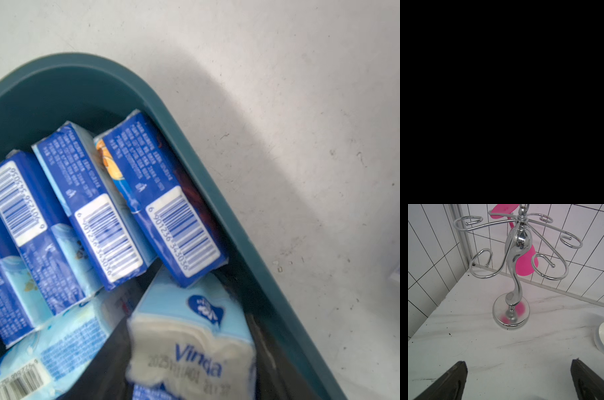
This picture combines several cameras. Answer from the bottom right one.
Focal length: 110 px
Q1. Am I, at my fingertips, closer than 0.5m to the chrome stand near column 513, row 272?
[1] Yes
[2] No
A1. [1] Yes

